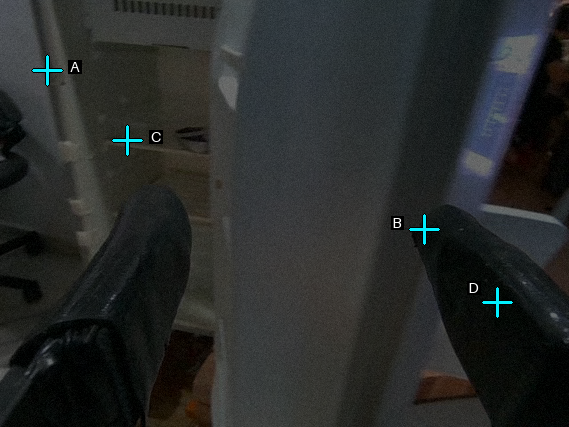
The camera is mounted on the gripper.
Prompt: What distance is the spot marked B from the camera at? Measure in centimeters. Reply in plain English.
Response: Estimated at 10.4 cm.

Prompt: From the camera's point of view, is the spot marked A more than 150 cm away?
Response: No.

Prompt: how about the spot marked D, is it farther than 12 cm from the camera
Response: No.

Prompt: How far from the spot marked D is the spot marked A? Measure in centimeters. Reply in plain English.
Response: Approximately 85.6 cm.

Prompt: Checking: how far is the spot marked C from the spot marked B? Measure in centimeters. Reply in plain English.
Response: 78.8 cm or so.

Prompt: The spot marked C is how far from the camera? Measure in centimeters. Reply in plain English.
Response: It's 77.9 cm away.

